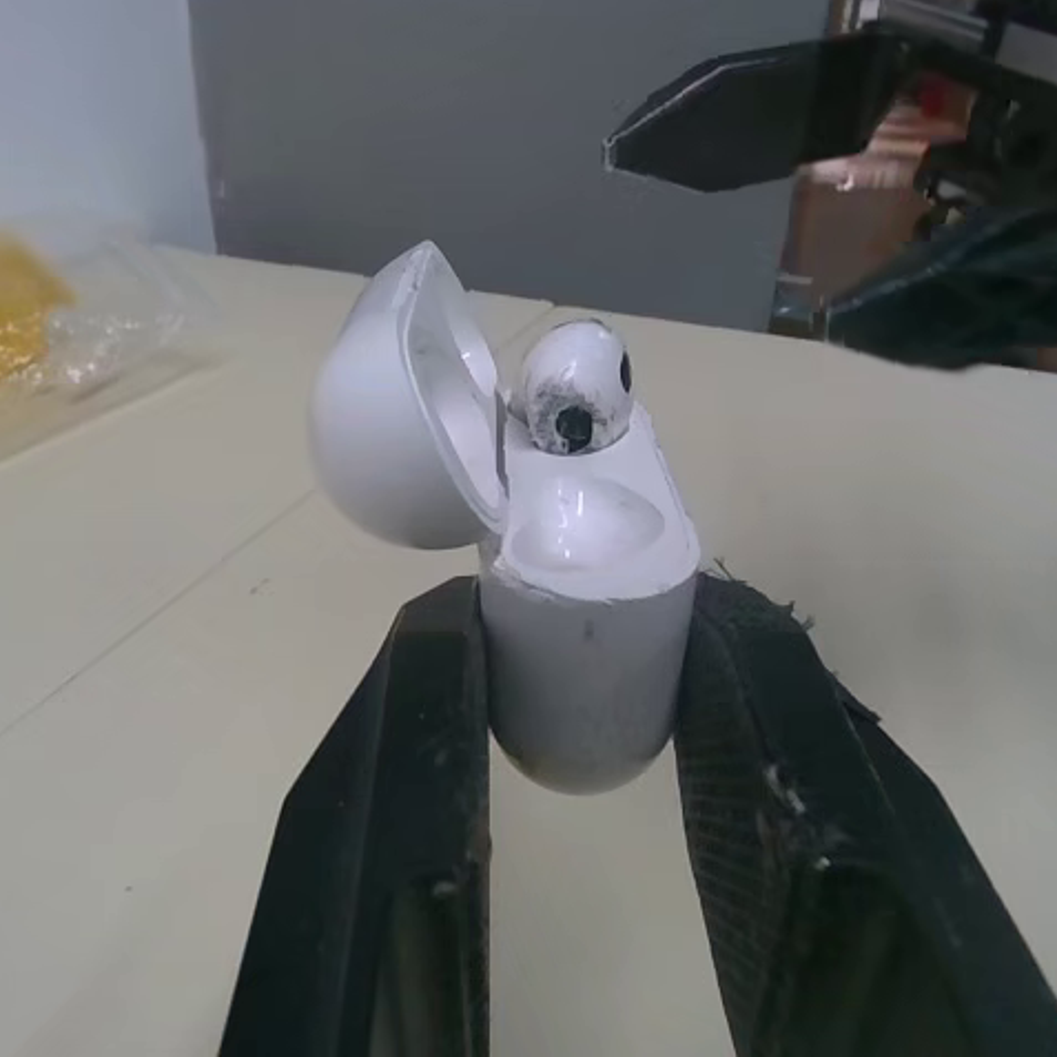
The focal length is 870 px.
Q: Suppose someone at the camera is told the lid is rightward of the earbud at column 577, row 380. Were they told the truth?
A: no
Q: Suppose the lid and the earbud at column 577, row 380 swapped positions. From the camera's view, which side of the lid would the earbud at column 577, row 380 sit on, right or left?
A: left
